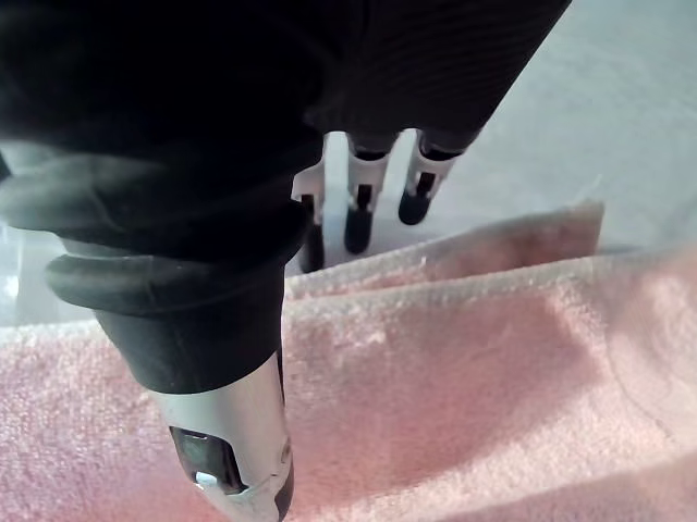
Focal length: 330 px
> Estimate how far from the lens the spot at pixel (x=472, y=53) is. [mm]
~64 mm
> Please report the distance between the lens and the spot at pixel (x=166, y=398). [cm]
~6.5 cm
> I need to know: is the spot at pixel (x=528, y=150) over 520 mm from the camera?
no
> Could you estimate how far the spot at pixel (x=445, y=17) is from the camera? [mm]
~55 mm
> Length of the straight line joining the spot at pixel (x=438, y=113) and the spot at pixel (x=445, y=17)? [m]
~0.025 m
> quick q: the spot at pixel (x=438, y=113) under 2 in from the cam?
no
